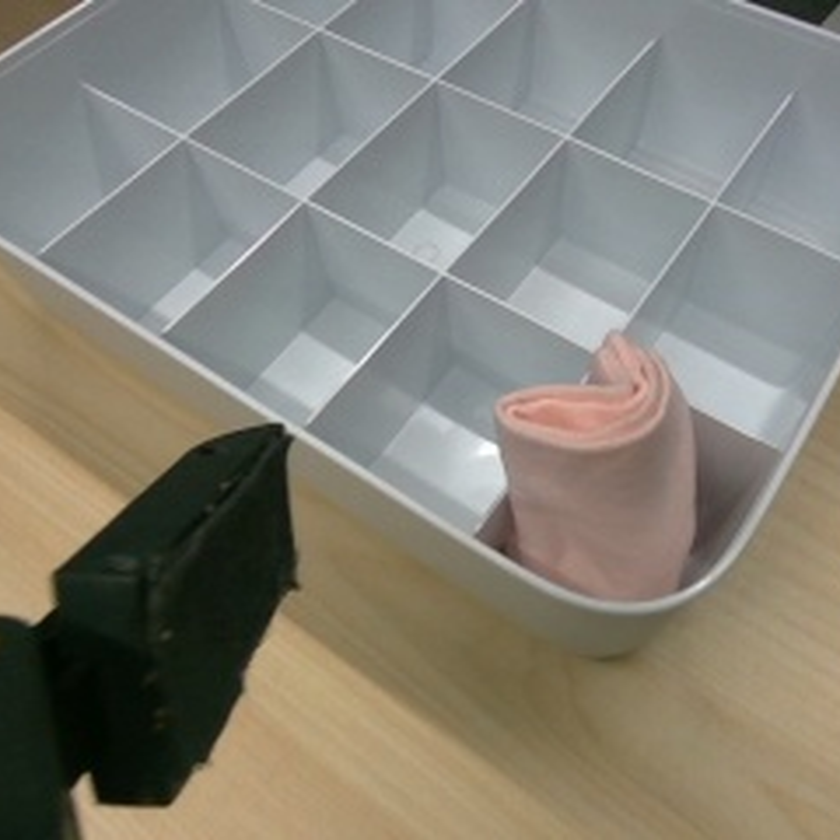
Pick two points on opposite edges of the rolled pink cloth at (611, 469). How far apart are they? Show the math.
True size ≈ 5.0 cm
Edges: (510, 483), (694, 458)
Apparent size = √((694 - 510)² + (483 - 458)²) = 186 px
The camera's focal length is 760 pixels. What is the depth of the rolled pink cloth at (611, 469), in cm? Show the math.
Distance = focal length · true size / apparent size = 760 · 5.0 / 186 = 20.4 cm
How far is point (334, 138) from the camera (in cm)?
36.2
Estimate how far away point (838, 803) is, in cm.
22.7
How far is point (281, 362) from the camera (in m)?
0.303
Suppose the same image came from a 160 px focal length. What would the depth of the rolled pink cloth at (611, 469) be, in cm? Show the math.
Distance = focal length · true size / apparent size = 160 · 5.0 / 186 = 4.3 cm
